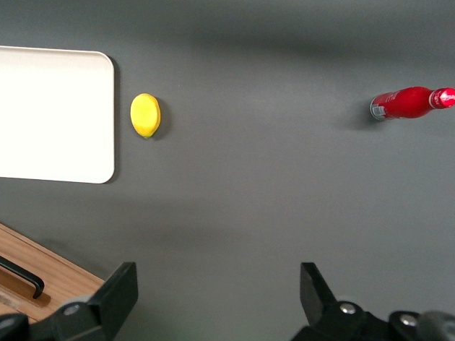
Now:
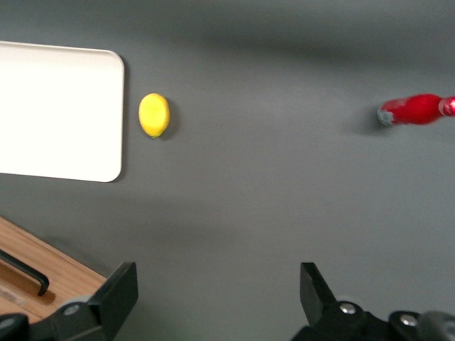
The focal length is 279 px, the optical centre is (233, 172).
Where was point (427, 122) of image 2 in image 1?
[418, 115]
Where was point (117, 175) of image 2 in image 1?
[110, 177]
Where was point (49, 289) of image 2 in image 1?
[44, 291]
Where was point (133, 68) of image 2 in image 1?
[124, 68]
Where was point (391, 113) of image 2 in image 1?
[382, 107]
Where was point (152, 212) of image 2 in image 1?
[146, 213]
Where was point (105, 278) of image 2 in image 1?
[103, 279]
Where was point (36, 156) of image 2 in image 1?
[29, 159]
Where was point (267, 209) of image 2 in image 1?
[262, 206]
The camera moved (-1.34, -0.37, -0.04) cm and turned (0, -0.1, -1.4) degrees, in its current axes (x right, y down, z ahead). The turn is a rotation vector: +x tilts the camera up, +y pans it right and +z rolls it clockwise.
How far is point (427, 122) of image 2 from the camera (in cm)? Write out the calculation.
In image 1: (418, 115)
Lens distortion: small
Corrected for the turn = (418, 115) rotated by (0, 0.1, 1.4) degrees = (420, 119)
Shift in x = 420 − 427 = -7 px, too small to triangulate
Depth by eye ≈ 45.6 cm
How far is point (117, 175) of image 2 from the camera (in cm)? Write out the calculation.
In image 1: (110, 177)
Lens distortion: small
Corrected for the turn = (110, 177) rotated by (0, 0.1, 1.4) degrees = (110, 174)
Shift in x = 110 − 117 = -7 px, too small to triangulate
Depth by eye ≈ 59.9 cm
